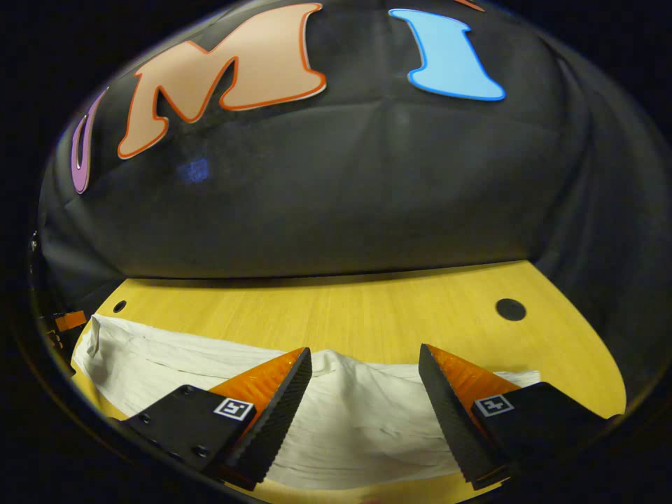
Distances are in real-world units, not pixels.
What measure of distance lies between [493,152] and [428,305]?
0.999ft

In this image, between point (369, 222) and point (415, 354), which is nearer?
point (415, 354)

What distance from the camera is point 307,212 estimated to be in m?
0.328

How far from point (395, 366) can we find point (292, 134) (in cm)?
36.4

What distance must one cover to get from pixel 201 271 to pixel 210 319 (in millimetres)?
124

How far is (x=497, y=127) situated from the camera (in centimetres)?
23.9

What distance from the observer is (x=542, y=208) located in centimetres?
30.5

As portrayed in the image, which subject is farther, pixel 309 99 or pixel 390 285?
pixel 390 285

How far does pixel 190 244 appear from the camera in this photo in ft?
1.218

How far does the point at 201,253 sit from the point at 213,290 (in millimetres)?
91

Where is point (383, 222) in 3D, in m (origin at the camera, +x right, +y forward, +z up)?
(0.071, 0.333, 0.051)

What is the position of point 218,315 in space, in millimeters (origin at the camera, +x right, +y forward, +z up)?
(-207, 339, -121)

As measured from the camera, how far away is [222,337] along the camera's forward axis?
292 mm

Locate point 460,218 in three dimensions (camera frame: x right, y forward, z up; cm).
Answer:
(20.1, 32.5, 6.5)

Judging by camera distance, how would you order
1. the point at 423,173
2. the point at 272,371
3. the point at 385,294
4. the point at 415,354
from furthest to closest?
the point at 385,294, the point at 423,173, the point at 415,354, the point at 272,371

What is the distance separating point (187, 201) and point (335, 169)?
0.263 m

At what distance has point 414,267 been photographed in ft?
1.257

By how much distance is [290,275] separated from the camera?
400 mm

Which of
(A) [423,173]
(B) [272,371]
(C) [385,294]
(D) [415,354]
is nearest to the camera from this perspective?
(B) [272,371]

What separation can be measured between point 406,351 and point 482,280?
225 mm

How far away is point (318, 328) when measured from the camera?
30.1 centimetres

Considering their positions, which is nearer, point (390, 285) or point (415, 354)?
point (415, 354)

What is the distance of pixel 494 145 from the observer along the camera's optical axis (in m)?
0.256
